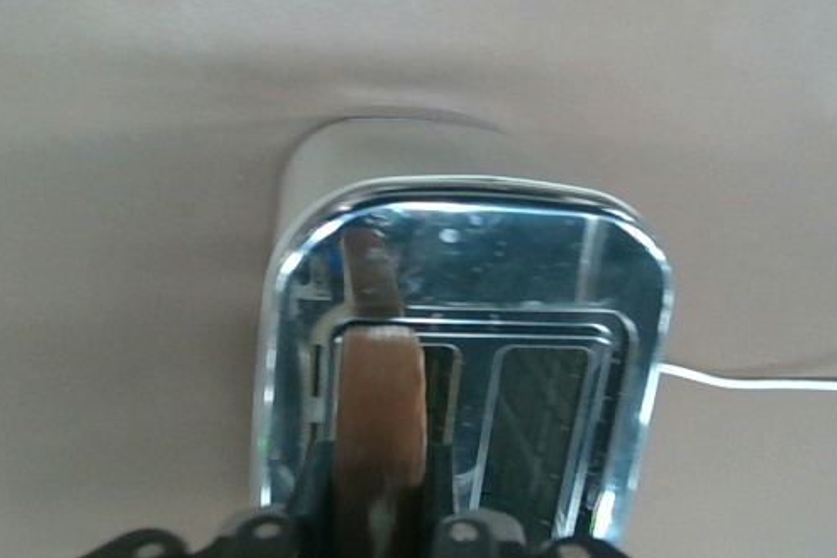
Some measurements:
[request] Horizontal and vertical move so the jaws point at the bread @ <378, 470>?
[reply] Left: 0.0 cm, up: 1.5 cm
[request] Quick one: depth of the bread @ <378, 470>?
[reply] Around 13.9 cm
